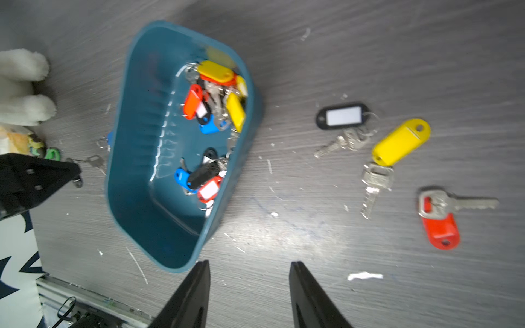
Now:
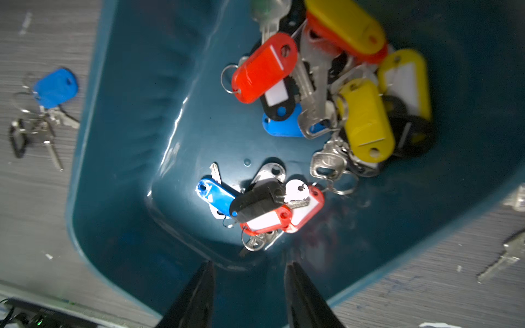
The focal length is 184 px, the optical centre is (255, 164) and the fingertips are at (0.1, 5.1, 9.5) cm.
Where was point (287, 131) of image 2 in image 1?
[211, 129]
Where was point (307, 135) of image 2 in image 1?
[220, 129]
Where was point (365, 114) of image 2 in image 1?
[234, 107]
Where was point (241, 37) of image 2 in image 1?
[184, 91]
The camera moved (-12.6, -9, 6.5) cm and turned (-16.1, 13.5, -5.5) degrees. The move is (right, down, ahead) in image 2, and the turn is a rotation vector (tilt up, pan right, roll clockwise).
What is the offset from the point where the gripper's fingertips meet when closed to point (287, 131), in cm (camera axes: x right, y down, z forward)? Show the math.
Same point in image 1: (211, 129)
Lens distortion: small
With the camera's turn undone = (211, 129) rotated by (16.1, -13.5, 5.5) degrees = (160, 57)
Disparity in x = 160 - 287 = -127 px
Pixels from centre = 160 - 255 = -95 px
Depth = (focal length * move right - pixels from centre * move ahead) / disparity = (184 * (-12.6) - (-95) * 6.5) / (-127) = (-2318.4 - (-617.5)) / (-127) = -1700.9 / (-127) = 13.4 cm
Right of the camera = (x - centre x) * depth / focal length = (287 - 255) * 13.4 / 184 = 2.3 cm
Down from the camera = (y - centre y) * depth / focal length = (131 - 164) * 13.4 / 184 = -2.4 cm
Offset = (right, down, depth) - fingertips = (2.3, -2.4, 13.4) - (0.1, 5.1, 9.5) = (2.2, -7.5, 3.9) cm
Between the fingers? no
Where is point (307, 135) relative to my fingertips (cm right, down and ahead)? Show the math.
Same point in image 1: (220, 129)
Lens distortion: small
With the camera's turn undone = (220, 129) rotated by (16.1, -13.5, 5.5) degrees = (172, 59)
Disparity in x = 172 - 307 = -135 px
Pixels from centre = 172 - 255 = -83 px
Depth = (focal length * move right - pixels from centre * move ahead) / disparity = (184 * (-12.6) - (-83) * 6.5) / (-135) = (-2318.4 - (-539.5)) / (-135) = -1778.9 / (-135) = 13.2 cm
Right of the camera = (x - centre x) * depth / focal length = (307 - 255) * 13.2 / 184 = 3.7 cm
Down from the camera = (y - centre y) * depth / focal length = (135 - 164) * 13.2 / 184 = -2.1 cm
Offset = (right, down, depth) - fingertips = (3.7, -2.1, 13.2) - (0.1, 5.1, 9.5) = (3.6, -7.2, 3.7) cm
Between the fingers? no
